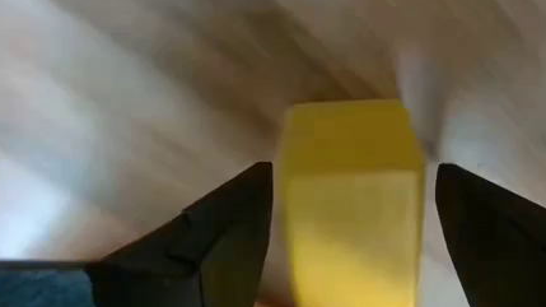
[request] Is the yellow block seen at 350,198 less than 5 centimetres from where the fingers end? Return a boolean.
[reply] true
